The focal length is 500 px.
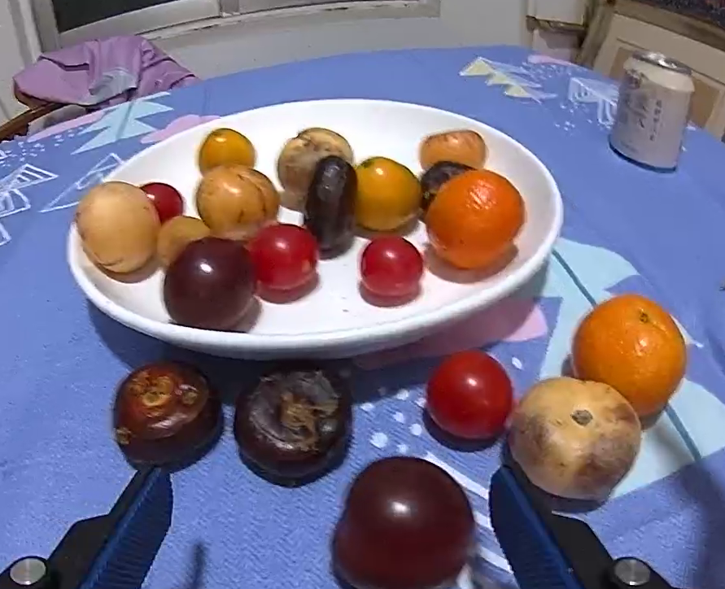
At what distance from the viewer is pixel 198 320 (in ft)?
0.594

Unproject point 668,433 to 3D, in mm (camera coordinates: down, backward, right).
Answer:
(51, -165, 121)

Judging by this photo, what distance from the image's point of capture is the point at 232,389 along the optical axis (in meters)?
0.190

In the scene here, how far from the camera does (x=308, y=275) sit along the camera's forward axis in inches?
8.42

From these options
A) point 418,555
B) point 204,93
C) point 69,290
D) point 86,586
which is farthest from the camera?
point 204,93

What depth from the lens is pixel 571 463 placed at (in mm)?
134

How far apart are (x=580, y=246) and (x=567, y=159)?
5.16 inches

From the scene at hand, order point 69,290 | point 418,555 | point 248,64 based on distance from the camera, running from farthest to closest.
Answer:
point 248,64
point 69,290
point 418,555

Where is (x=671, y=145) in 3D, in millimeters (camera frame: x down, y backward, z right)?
(-126, -338, 251)

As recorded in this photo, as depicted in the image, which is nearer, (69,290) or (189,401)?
(189,401)

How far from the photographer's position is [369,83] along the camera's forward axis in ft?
1.626

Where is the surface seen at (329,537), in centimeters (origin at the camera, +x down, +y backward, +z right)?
(7.6, -14.3, -1.0)

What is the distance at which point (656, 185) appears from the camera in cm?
33.2

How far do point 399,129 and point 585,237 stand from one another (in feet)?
0.479

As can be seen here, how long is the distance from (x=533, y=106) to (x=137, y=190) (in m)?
0.386

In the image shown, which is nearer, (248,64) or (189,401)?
(189,401)

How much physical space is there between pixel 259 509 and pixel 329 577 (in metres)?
0.033

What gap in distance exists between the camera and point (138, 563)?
8.1cm

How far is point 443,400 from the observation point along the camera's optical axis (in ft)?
0.528

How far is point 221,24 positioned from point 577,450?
54.35 inches

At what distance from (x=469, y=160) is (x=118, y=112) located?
40.6 centimetres

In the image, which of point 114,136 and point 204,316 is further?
point 114,136

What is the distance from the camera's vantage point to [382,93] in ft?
1.558
